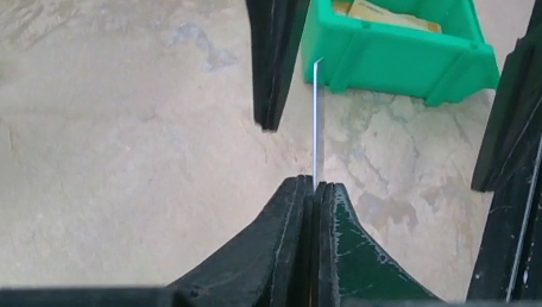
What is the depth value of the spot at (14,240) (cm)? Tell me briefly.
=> About 31.8cm from the camera.
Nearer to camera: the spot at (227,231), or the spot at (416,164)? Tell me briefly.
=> The spot at (227,231) is nearer.
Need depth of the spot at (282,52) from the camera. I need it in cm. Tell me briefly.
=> It's 15.8cm away.
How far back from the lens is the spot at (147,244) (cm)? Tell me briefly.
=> The depth is 33.1cm.
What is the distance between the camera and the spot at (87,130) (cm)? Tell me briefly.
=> About 36.3cm from the camera.
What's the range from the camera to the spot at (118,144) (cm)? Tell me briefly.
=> Looks like 36.2cm.
